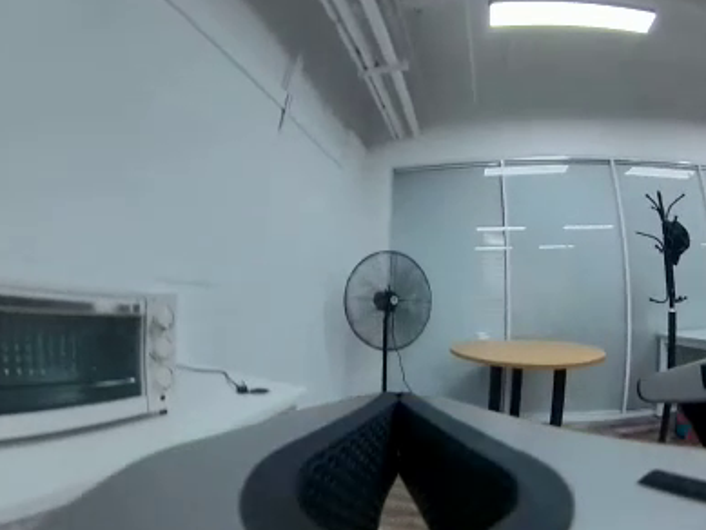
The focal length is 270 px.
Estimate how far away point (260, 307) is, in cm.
135.0
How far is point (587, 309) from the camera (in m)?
2.027
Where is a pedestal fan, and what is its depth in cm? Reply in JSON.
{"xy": [389, 293], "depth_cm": 209.8}
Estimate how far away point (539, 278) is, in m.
2.176
